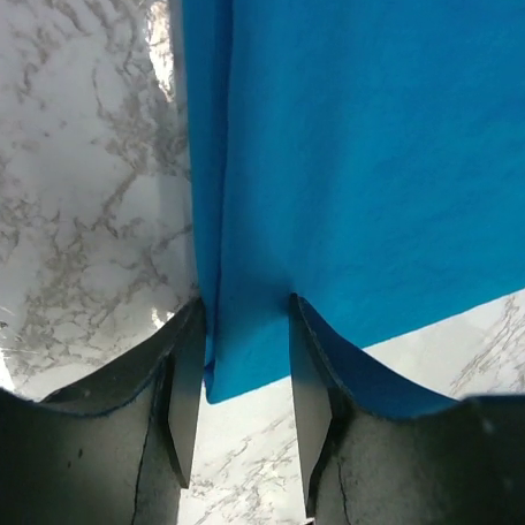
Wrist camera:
In order to align with the blue fabric at pixel (400, 131), should the arm translate left or right?
Options: right | left
right
Does the TCP fall short of the blue fabric at pixel (400, 131) after 0.07 m along its heading?
Options: No | Yes
No
